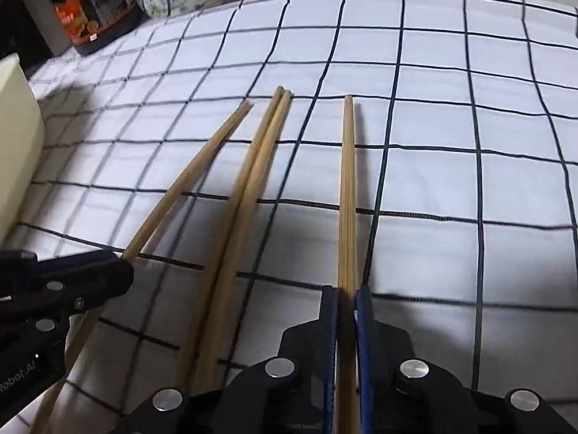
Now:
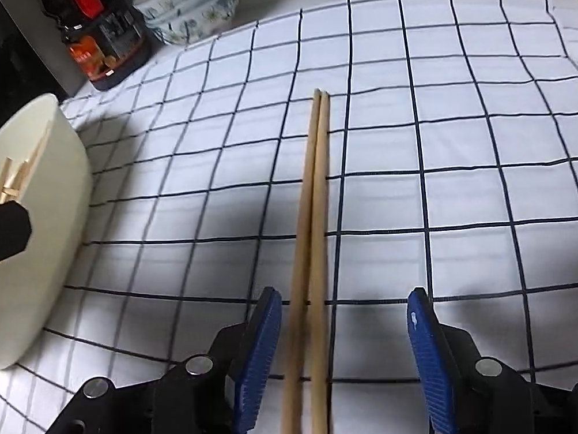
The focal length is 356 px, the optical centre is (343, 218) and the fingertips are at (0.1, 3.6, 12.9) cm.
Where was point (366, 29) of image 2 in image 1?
[357, 24]
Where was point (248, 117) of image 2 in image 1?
[200, 109]
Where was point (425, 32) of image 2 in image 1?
[426, 36]
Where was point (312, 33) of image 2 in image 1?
[295, 21]
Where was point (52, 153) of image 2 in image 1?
out of view
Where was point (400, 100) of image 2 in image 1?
[375, 113]
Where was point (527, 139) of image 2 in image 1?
[524, 189]
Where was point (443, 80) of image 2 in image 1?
[433, 97]
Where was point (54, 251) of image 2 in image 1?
out of view
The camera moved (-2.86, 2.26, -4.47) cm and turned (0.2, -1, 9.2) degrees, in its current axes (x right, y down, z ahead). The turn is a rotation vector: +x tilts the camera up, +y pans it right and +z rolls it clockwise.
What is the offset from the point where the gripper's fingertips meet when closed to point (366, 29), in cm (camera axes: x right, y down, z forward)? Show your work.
Same point in image 1: (357, 24)
Lens distortion: too large to triangulate
Depth by eye ≈ 28.1 cm
Right of the camera ≈ 2.0 cm
Down from the camera ≈ -16.6 cm
Offset = (right, down, depth) - fingertips = (2.0, -16.6, 28.1) - (0.1, 3.6, 12.9) = (1.9, -20.2, 15.2) cm
Between the fingers? no
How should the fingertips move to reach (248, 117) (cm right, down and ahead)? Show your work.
Same point in image 1: (200, 109)
Lens distortion: too large to triangulate
Depth by eye ≈ 26.2 cm
Right of the camera ≈ -7.4 cm
Down from the camera ≈ -7.8 cm
Offset = (right, down, depth) - fingertips = (-7.4, -7.8, 26.2) - (0.1, 3.6, 12.9) = (-7.5, -11.4, 13.3) cm
Between the fingers? no
